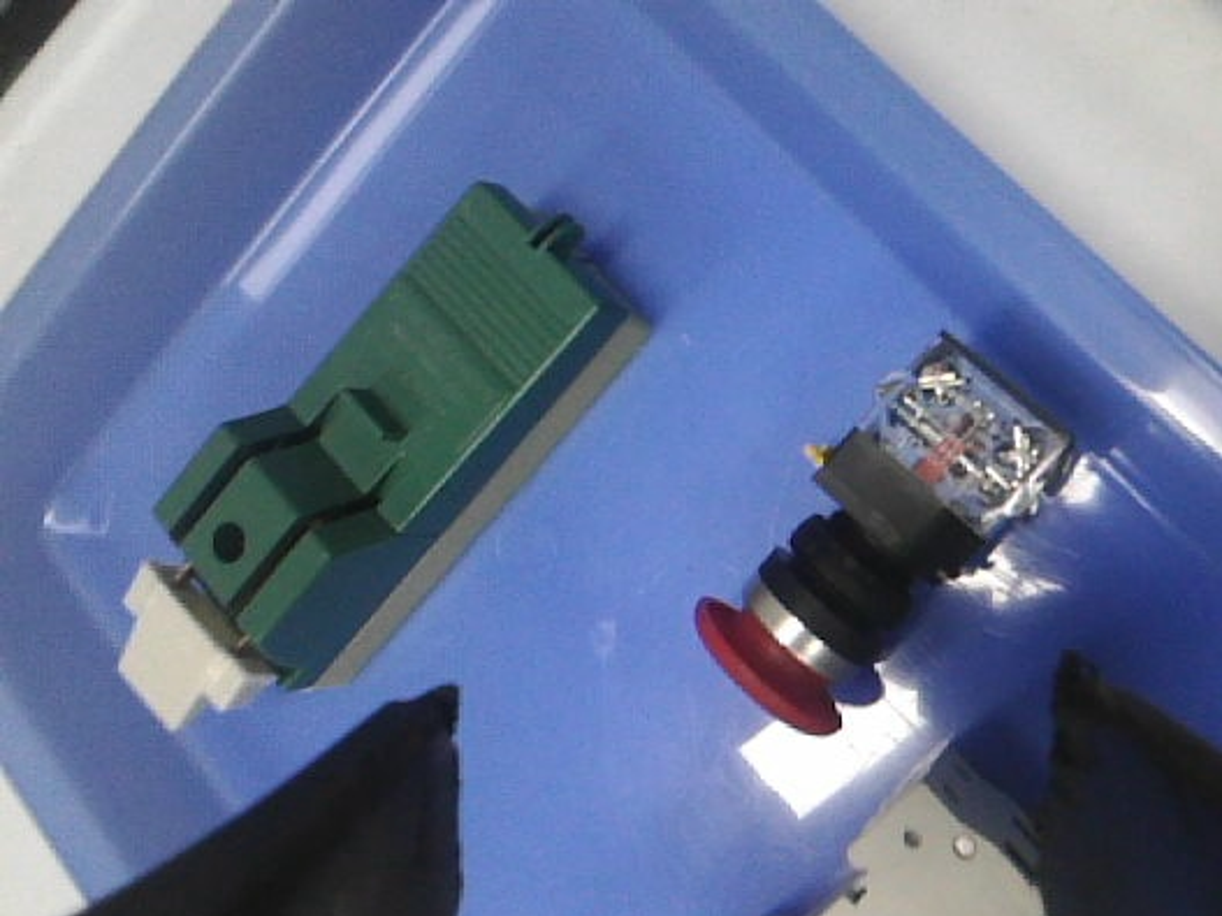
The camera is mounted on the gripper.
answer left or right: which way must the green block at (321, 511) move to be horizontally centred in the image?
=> right
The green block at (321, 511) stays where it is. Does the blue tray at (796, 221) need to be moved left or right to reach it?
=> left
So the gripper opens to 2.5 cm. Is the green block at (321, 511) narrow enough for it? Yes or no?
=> no
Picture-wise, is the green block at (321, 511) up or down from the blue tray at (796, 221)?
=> down
